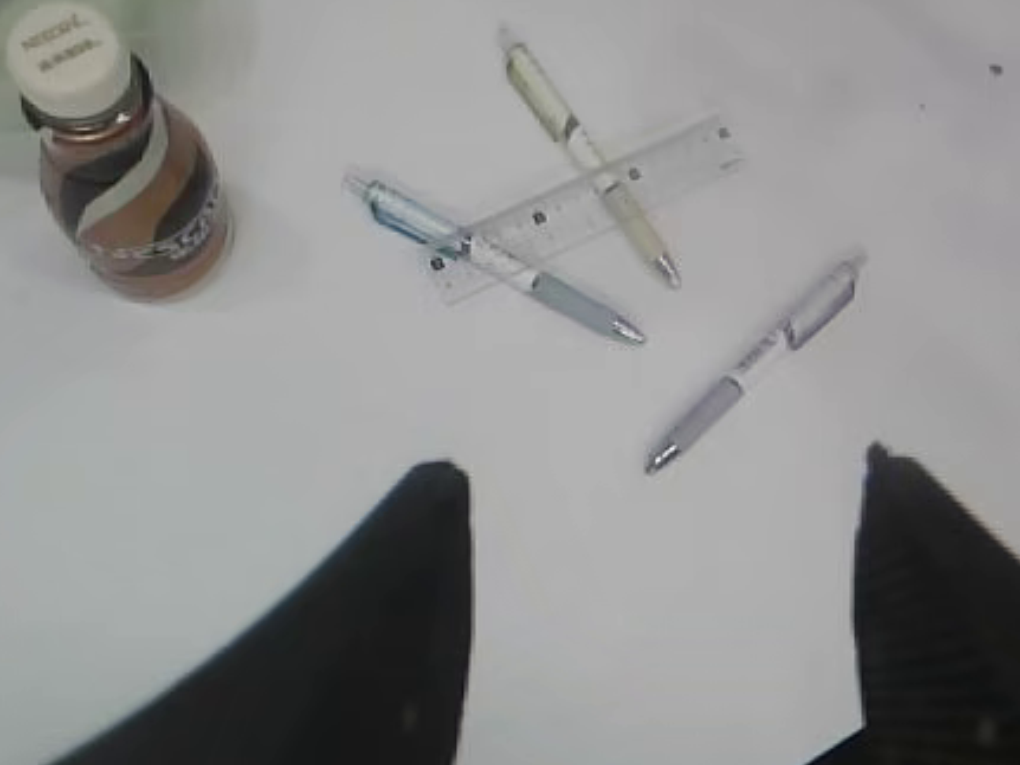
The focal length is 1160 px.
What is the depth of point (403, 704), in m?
0.091
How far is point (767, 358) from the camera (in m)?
0.521
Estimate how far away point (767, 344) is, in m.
0.523
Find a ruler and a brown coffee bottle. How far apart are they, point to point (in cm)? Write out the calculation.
Ruler: pixel (668, 169), depth ≈ 55.0 cm
Brown coffee bottle: pixel (126, 174), depth ≈ 38.6 cm
Offset in the image plane ≈ 18.2 cm
Depth offset = 55.0 − 38.6 = 16.4 cm
Straight-line distance = √(offset in the image plane² + depth offset²) = √(18.2² + 16.4²) = 24.5 cm
